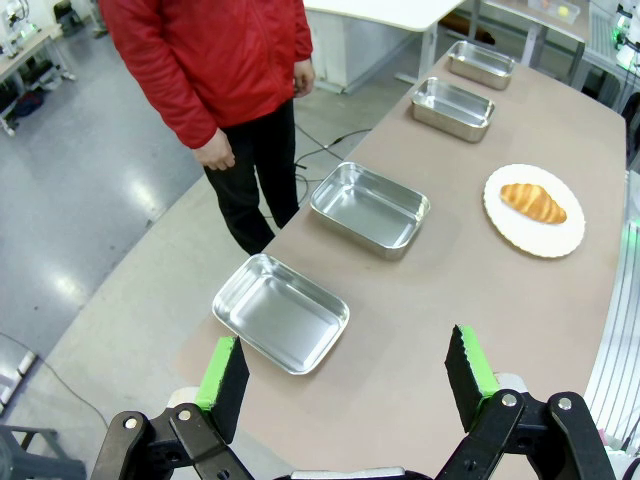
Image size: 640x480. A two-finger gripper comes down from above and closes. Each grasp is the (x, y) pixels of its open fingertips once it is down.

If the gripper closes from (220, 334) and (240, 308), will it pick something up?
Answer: No

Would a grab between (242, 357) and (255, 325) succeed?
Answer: Yes

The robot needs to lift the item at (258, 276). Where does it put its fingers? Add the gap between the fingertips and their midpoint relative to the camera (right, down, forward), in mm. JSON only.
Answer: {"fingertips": [[280, 378], [288, 352]], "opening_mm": 41, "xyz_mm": [-52, 173, 502]}

